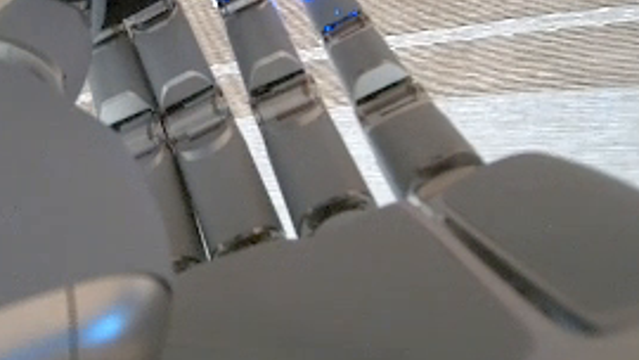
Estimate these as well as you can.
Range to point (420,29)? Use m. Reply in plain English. Maybe 0.507 m.
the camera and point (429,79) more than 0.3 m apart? yes
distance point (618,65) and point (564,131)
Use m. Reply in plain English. That's roughly 0.059 m.
